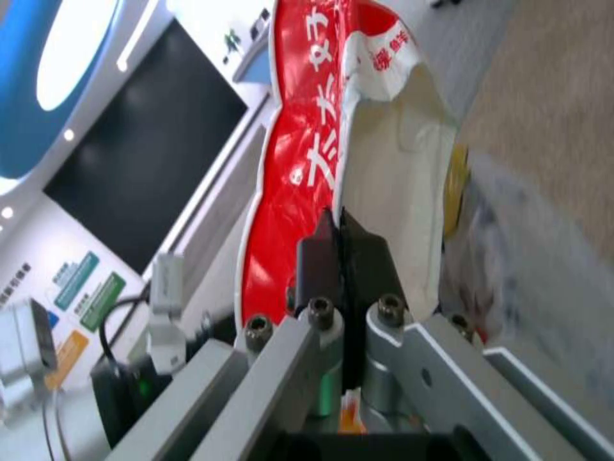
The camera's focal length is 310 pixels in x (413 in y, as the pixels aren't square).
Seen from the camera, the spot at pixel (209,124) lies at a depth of 489 cm.
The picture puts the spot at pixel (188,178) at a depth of 495 cm.
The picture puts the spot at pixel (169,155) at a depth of 488 cm.
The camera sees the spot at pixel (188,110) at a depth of 483 cm.
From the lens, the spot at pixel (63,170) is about 477 cm away.
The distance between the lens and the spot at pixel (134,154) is 483 cm.
